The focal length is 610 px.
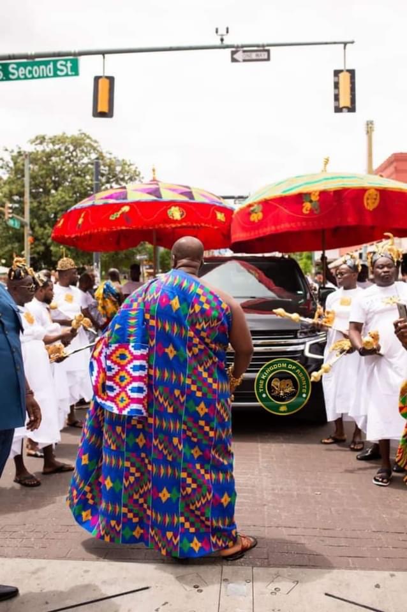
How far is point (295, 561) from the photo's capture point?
3.68m

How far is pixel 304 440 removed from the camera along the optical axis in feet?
22.3

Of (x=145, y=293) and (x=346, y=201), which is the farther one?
(x=346, y=201)

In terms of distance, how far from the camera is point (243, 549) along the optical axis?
3754 millimetres

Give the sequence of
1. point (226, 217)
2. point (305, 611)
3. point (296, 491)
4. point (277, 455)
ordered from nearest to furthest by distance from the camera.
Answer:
point (305, 611) < point (296, 491) < point (277, 455) < point (226, 217)

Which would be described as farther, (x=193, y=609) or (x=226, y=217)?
(x=226, y=217)

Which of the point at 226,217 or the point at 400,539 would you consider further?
the point at 226,217

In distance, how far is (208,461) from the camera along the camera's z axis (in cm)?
352

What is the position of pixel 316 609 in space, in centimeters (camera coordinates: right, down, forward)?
(58, 155, 311)

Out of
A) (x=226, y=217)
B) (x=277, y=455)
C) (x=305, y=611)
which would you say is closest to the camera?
(x=305, y=611)

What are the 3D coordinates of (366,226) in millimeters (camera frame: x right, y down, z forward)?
(2281, -1112, 8516)

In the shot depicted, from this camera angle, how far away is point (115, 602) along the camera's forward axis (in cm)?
318

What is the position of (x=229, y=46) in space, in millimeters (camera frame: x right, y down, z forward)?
(467, -4578, 10742)

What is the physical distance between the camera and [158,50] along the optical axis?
10.5m

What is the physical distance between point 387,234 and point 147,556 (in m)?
3.79

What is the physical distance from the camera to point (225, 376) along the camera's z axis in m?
3.61

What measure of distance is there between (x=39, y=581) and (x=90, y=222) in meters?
4.99

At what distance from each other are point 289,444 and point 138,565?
129 inches

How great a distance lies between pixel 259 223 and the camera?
6988mm

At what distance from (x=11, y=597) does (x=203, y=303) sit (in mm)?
1878

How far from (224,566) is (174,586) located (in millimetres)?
374

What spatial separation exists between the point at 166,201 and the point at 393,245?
313 centimetres

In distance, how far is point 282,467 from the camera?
18.8 feet
